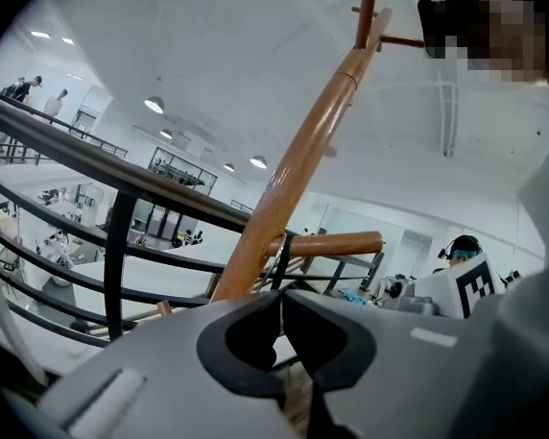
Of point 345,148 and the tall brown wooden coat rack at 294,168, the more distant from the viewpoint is point 345,148.
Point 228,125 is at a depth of 3.90 metres.
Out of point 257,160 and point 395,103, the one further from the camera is point 257,160.
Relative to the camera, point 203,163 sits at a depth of 5.75 metres.
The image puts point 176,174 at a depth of 5.37 metres.
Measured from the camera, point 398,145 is 2.14 metres away.
